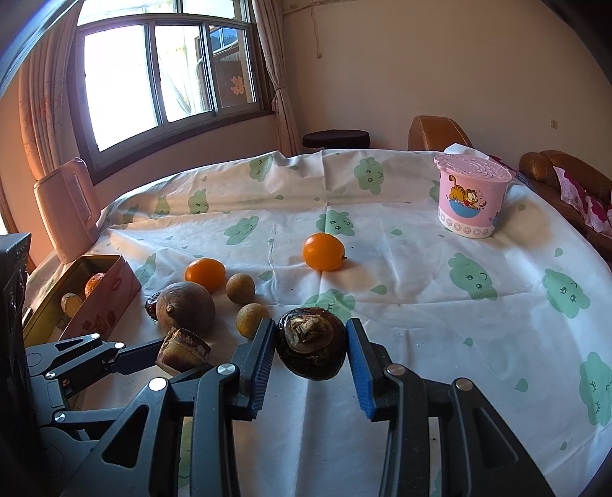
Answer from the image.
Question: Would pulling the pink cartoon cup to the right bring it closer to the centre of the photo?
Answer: No.

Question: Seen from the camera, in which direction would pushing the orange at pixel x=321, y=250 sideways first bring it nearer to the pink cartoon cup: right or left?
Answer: Right.

